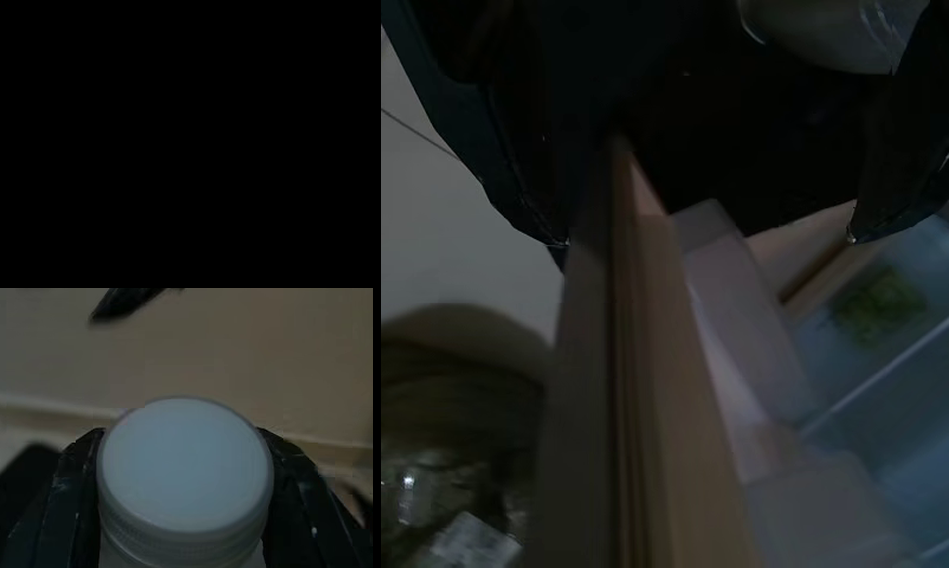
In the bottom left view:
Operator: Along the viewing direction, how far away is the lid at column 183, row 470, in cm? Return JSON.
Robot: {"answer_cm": 8.3}
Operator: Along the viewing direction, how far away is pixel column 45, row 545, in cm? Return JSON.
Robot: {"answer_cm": 6.8}
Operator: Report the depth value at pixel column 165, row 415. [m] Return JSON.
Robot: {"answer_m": 0.092}
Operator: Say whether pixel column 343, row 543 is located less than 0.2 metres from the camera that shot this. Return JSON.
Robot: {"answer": true}
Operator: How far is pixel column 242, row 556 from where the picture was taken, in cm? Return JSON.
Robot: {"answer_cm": 8.6}
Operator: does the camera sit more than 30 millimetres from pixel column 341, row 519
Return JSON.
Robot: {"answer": true}
